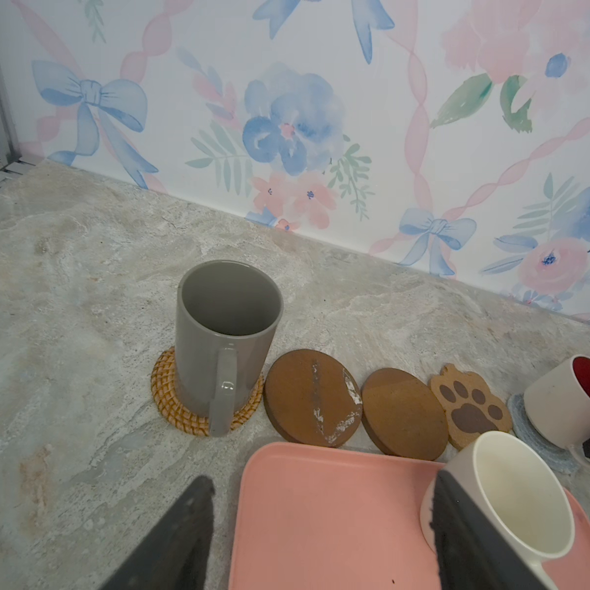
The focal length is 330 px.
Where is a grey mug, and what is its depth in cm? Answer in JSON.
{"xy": [228, 296], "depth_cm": 29.6}
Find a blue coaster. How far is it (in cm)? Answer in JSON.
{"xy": [559, 459], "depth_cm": 41.9}
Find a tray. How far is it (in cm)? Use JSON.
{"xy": [330, 505], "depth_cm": 29.3}
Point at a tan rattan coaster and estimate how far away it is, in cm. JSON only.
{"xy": [195, 425], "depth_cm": 29.9}
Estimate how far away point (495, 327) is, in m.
0.585
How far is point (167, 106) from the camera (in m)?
0.472
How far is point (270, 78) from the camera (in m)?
0.454
